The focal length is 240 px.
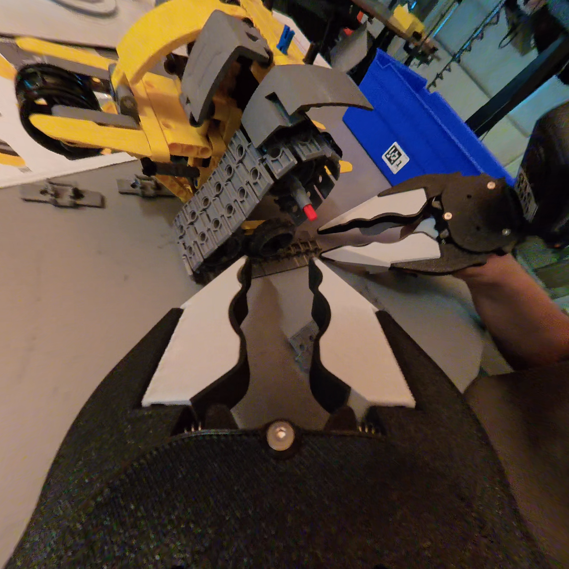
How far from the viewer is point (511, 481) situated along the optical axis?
0.611ft

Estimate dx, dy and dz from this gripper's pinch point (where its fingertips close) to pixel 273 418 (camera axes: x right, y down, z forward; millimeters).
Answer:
(-7, 100, 1)

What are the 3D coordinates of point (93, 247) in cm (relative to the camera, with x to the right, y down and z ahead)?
(-11.8, -2.3, 14.8)

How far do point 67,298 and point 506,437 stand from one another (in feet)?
1.148

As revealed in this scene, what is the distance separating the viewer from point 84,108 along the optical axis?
0.358 feet

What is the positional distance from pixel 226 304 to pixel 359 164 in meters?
0.399

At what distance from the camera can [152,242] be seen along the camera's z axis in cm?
16.8

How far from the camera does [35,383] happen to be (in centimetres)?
11.0

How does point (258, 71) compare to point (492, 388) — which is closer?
point (258, 71)

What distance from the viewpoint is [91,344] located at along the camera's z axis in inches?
4.97

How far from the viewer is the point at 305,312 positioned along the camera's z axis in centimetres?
20.5

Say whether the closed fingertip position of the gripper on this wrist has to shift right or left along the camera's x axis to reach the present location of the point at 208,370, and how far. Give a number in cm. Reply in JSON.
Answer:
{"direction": "left", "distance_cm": 2.2}

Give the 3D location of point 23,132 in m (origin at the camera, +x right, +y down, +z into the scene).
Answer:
(-0.172, -0.101, 0.158)

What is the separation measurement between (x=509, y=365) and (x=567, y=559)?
0.246m

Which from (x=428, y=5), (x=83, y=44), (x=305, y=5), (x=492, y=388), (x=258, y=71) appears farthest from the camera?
(x=428, y=5)

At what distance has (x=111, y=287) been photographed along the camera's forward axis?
0.468ft

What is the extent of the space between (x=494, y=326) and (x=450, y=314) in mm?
54

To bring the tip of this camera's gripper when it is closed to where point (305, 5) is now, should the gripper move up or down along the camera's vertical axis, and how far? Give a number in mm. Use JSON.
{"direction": "up", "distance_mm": 1745}

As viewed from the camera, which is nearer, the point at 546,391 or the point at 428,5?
the point at 546,391

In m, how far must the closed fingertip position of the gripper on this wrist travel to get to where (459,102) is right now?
6.810

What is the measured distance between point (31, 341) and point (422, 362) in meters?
0.171

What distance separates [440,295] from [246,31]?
350 millimetres

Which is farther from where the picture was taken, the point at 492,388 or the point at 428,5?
the point at 428,5

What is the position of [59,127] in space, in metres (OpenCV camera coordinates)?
(-0.090, -0.063, 0.095)

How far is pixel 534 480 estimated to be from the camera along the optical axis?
179mm

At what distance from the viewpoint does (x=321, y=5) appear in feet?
5.181

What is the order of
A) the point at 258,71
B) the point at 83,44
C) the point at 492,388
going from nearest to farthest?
1. the point at 258,71
2. the point at 83,44
3. the point at 492,388
